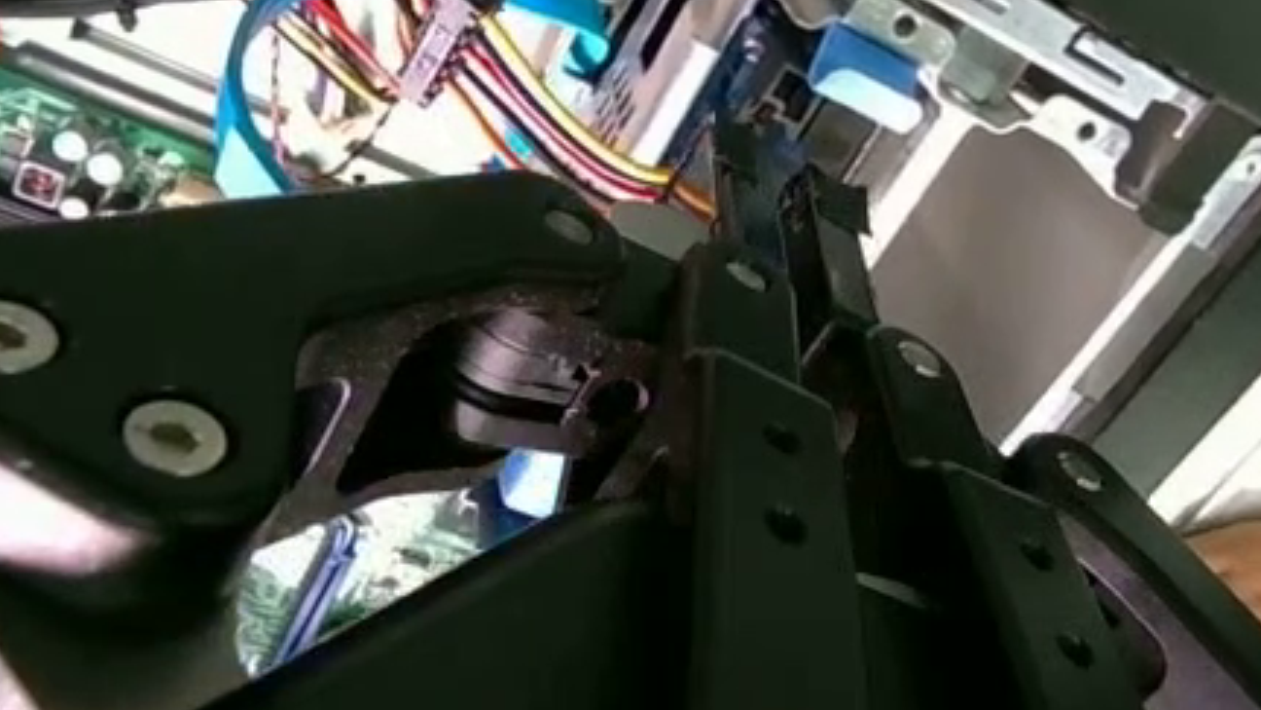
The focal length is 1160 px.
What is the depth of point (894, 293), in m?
0.30
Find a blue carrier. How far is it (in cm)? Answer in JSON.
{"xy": [833, 74], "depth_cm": 16.7}
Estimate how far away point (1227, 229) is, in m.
0.18
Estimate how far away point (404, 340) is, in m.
0.09
